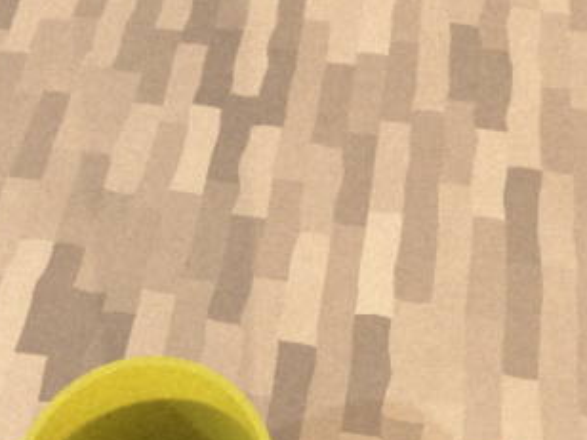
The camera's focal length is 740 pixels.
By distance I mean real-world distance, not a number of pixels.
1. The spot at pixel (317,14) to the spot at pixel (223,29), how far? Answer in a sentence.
The distance is about 56 mm.
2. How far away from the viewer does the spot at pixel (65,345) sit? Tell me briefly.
Somewhere near 337 mm.
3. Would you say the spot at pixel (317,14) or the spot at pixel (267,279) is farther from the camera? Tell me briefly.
The spot at pixel (317,14), by depth.
